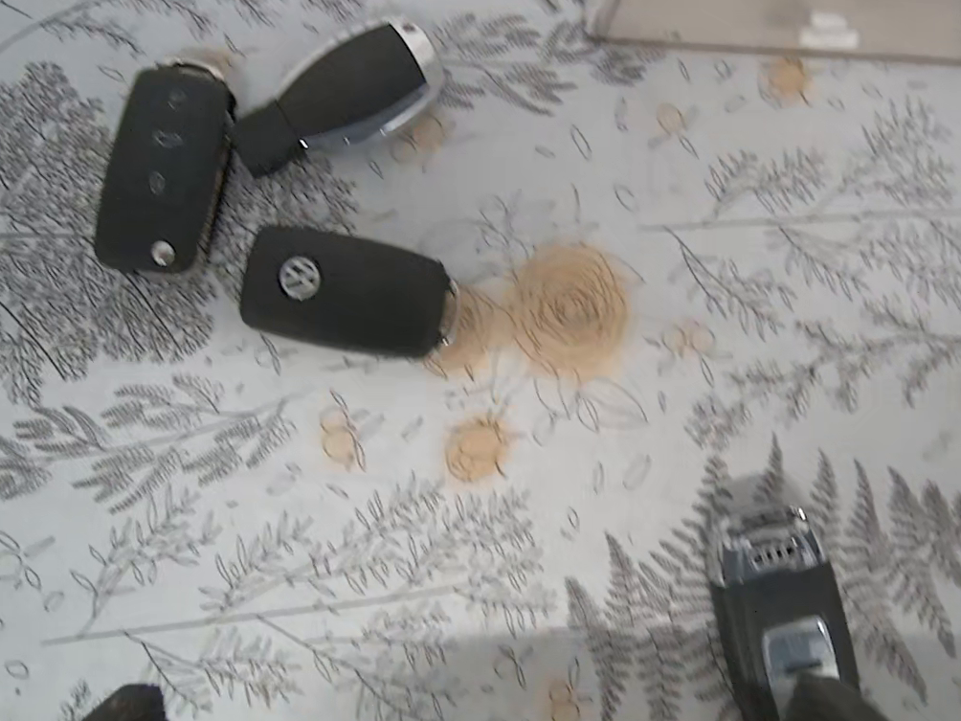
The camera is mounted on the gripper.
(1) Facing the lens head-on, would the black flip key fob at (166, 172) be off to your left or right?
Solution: right
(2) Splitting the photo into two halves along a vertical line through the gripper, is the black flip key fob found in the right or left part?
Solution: left
